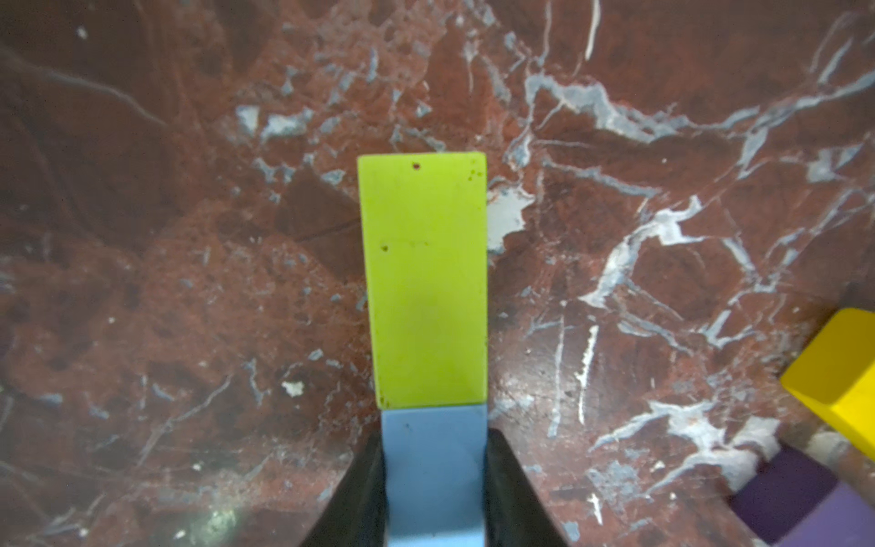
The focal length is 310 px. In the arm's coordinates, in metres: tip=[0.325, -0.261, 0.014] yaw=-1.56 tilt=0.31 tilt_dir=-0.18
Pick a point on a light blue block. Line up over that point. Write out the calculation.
Light blue block: at (433, 439)
Spot straight below the gripper: (436, 445)
Error right in the picture ≈ -0.002 m
Error up in the picture ≈ 0.011 m
Picture right, in the arm's axes = (cos(yaw), sin(yaw)) = (cos(-1.56), sin(-1.56)) = (0.011, -1.000)
Picture up, in the arm's axes = (-sin(yaw), cos(yaw)) = (1.000, 0.011)
Move = error right × picture right + error up × picture up = -0.002 × (0.011, -1.000) + 0.011 × (1.000, 0.011) = (0.011, 0.002) m
New position = tip + move = (0.325, -0.261) + (0.011, 0.002) = (0.336, -0.259) m
Length of the move = √(0.011² + 0.002²) = 0.011 m
Already lined up (within 0.02 m)? 0.011 < 0.02, so yes
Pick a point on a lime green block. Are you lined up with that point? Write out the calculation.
Lime green block: at (420, 192)
Spot straight below the gripper: (436, 445)
Error right in the picture ≈ -0.004 m
Error up in the picture ≈ 0.071 m
Picture right, in the arm's axes = (cos(yaw), sin(yaw)) = (cos(-1.56), sin(-1.56)) = (0.011, -1.000)
Picture up, in the arm's axes = (-sin(yaw), cos(yaw)) = (1.000, 0.011)
Move = error right × picture right + error up × picture up = -0.004 × (0.011, -1.000) + 0.071 × (1.000, 0.011) = (0.071, 0.005) m
New position = tip + move = (0.325, -0.261) + (0.071, 0.005) = (0.396, -0.256) m
Length of the move = √(0.071² + 0.005²) = 0.071 m
Lined up (within 0.02 m)? 0.071 ≥ 0.02, so no
